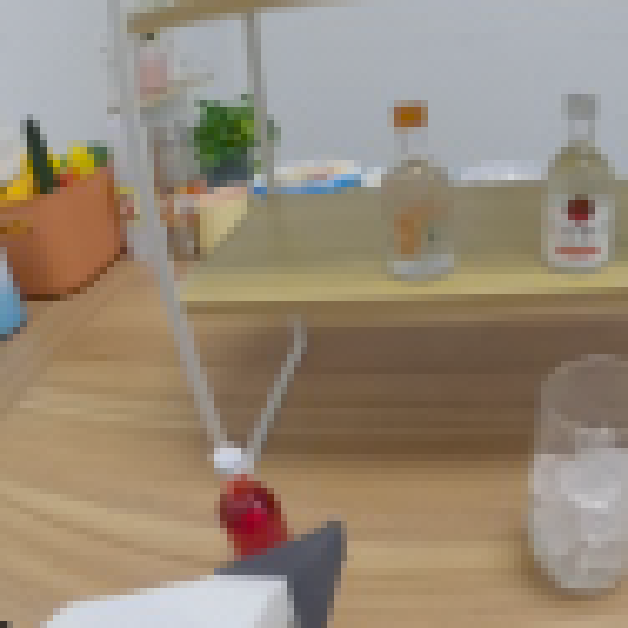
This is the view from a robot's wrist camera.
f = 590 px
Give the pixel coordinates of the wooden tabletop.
(x=404, y=504)
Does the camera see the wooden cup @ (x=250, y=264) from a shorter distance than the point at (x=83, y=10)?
Not in frame
